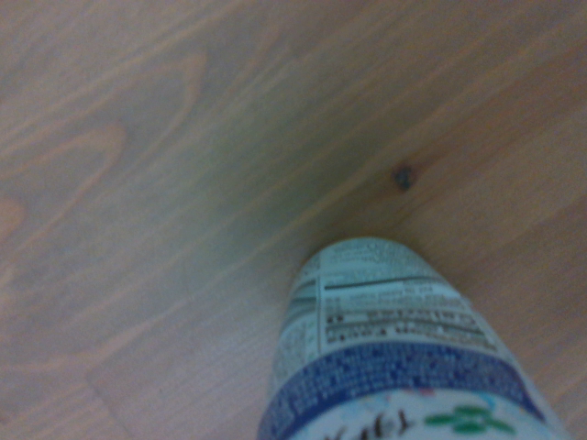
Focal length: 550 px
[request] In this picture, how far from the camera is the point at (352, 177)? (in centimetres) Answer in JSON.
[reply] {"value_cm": 21.2}
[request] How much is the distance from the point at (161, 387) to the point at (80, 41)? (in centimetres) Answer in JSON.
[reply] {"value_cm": 13.4}
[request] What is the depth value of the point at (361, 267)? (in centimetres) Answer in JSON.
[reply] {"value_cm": 18.3}
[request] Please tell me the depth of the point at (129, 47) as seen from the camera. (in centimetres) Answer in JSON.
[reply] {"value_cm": 20.3}
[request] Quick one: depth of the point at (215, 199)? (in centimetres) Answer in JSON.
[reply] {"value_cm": 21.3}
